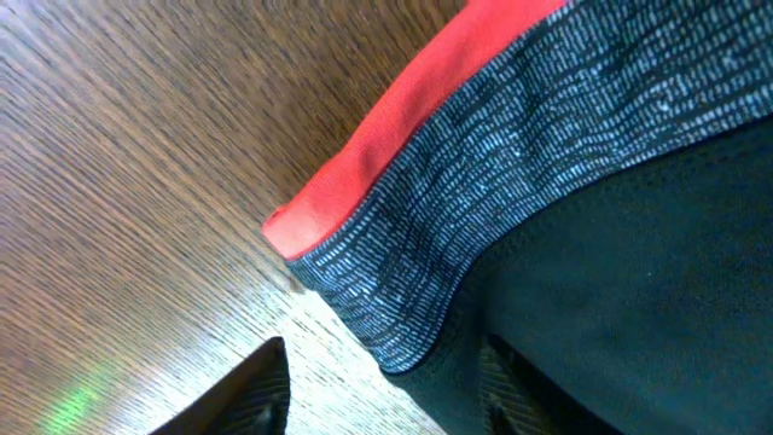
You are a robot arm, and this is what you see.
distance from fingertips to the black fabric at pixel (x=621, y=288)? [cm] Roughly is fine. approximately 6 centimetres
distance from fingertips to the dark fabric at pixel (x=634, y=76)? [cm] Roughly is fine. approximately 8 centimetres
